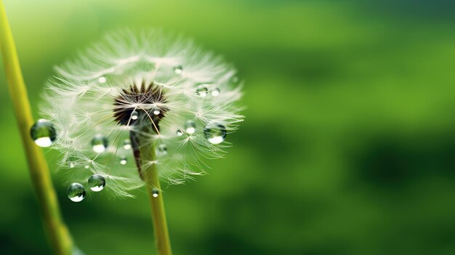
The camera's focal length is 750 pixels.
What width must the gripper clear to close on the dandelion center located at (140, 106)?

1.2 cm.

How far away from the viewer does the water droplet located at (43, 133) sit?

15.6 cm.

